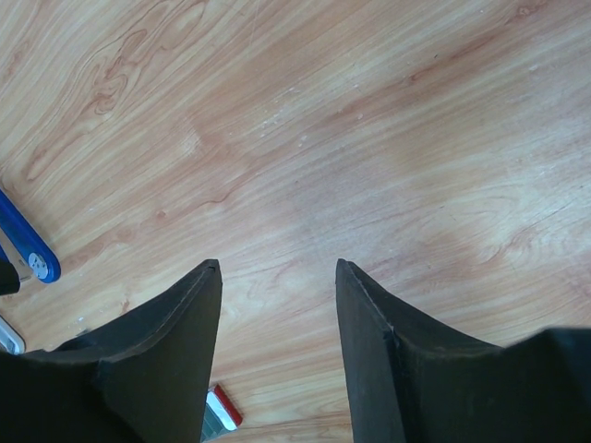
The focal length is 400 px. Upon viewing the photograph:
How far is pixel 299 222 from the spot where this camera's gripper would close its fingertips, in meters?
0.11

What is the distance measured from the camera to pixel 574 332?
3.6cm

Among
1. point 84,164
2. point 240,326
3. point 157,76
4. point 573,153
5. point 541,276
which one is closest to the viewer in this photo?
point 573,153

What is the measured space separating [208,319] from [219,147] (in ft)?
0.56

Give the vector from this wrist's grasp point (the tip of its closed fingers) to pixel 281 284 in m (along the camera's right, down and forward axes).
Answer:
(0.002, 0.027, 0.132)

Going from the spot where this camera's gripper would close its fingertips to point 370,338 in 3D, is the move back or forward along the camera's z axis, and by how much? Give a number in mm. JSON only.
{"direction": "back", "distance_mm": 60}

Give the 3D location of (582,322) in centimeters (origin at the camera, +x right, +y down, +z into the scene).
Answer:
(14.8, 5.2, 21.0)

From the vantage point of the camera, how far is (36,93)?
33.0 centimetres

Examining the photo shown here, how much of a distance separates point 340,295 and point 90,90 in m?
0.28

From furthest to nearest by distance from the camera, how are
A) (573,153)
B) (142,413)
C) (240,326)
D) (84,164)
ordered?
1. (84,164)
2. (240,326)
3. (573,153)
4. (142,413)

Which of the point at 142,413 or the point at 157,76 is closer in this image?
the point at 142,413

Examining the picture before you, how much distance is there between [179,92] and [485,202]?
205mm

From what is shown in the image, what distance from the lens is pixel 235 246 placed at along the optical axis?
0.944 feet

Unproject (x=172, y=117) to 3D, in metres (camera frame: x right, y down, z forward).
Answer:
(-0.089, -0.074, 0.279)

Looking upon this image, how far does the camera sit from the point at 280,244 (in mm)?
272

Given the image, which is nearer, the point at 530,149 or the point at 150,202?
the point at 530,149

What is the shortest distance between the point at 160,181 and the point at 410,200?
18.5cm

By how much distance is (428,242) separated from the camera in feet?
0.76

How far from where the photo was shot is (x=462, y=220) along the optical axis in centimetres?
22.0

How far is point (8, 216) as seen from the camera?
14.93 inches

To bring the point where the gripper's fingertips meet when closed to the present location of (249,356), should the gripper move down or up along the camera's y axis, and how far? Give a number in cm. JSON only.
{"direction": "down", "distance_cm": 9.0}

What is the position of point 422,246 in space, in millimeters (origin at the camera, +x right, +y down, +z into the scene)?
(73, 15, 233)

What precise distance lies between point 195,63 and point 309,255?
0.15 m

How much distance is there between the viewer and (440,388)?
0.171ft

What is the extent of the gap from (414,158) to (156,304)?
0.551ft

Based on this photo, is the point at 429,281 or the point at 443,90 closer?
the point at 443,90

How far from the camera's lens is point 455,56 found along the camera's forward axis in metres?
0.20
